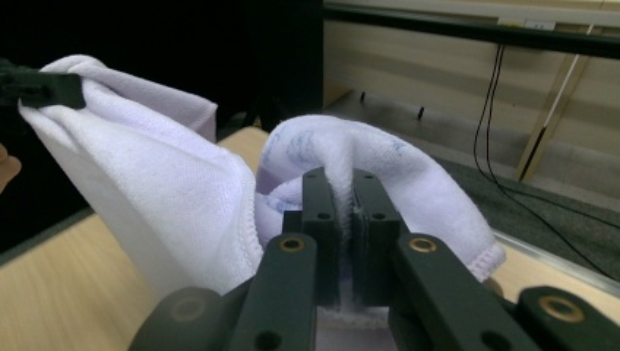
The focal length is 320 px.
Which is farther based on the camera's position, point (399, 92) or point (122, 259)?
point (399, 92)

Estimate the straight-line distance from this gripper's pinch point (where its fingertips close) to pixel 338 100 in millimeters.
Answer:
2110

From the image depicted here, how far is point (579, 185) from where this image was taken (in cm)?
136.3

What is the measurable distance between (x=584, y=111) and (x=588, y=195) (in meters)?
0.403

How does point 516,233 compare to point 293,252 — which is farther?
point 516,233

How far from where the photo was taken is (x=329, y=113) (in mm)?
2026

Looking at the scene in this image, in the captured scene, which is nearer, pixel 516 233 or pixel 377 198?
pixel 377 198

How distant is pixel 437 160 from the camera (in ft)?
5.191

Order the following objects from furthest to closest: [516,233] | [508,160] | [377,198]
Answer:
[508,160]
[516,233]
[377,198]

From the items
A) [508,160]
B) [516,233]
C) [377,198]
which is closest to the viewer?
[377,198]

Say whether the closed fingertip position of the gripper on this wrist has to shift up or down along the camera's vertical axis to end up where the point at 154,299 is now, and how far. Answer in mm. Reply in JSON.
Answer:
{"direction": "down", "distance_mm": 157}

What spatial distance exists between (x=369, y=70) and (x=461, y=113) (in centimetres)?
48.8

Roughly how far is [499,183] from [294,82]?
101.2cm

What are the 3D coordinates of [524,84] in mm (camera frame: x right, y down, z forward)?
(818, -347, 1202)

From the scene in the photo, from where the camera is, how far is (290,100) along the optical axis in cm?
139.8

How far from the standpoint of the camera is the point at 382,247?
0.252 ft

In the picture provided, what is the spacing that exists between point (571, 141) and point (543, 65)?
1.057 ft

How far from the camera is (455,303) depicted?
0.171ft

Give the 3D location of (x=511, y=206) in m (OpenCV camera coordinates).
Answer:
(0.838, 0.133, 1.313)

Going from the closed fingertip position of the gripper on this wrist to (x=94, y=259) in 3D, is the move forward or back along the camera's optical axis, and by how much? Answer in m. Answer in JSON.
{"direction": "forward", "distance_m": 0.361}

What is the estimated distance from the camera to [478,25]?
33.24 inches

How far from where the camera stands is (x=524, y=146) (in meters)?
1.571

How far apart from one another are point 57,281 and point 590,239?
1.570m

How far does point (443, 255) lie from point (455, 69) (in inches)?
57.96

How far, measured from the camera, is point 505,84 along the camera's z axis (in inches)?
48.86

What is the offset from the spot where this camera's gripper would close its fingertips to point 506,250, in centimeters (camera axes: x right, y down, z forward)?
(25.4, 9.5, 30.9)

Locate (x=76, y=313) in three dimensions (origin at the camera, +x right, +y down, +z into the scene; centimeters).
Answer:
(-30.2, 18.0, 41.0)
